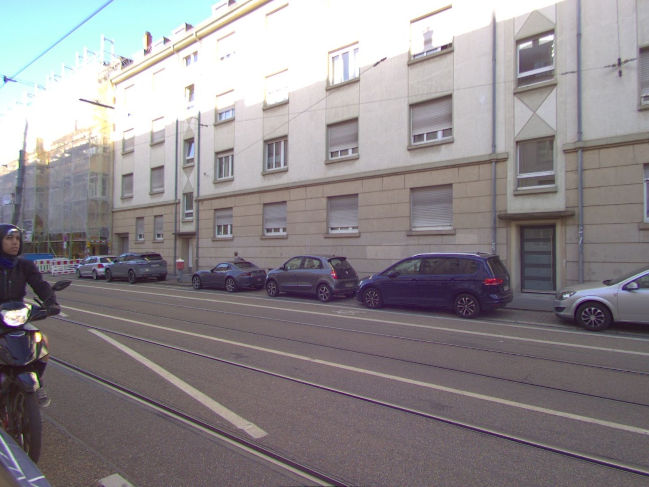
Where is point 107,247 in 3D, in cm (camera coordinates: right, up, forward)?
(-1713, -33, 3195)

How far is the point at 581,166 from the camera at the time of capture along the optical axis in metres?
12.1

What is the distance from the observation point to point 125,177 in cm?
3048

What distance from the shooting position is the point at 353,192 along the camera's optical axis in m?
17.3

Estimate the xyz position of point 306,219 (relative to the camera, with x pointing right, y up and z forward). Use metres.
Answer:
(-0.86, 1.09, 18.92)

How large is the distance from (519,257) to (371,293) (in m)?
5.32

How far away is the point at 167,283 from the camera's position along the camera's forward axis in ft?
69.6

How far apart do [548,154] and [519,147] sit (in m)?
2.90

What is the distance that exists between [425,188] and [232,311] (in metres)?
8.82

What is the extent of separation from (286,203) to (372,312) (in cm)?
990

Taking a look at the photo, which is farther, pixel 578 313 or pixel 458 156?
pixel 458 156

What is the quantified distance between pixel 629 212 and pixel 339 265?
28.1 ft

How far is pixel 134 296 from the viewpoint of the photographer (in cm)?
1455

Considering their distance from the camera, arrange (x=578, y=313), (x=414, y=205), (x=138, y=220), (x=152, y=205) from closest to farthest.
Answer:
(x=578, y=313) < (x=414, y=205) < (x=152, y=205) < (x=138, y=220)

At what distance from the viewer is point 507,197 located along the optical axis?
531 inches

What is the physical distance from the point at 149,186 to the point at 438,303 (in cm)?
2349

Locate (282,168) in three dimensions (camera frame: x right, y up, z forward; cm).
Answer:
(-213, 366, 2033)

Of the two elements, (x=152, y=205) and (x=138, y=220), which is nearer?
(x=152, y=205)

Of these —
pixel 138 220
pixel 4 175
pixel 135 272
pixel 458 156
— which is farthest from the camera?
pixel 4 175

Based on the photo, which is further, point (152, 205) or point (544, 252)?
point (152, 205)

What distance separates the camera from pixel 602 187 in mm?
11834

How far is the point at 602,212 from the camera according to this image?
1183 centimetres

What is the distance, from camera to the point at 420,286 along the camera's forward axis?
36.0 ft
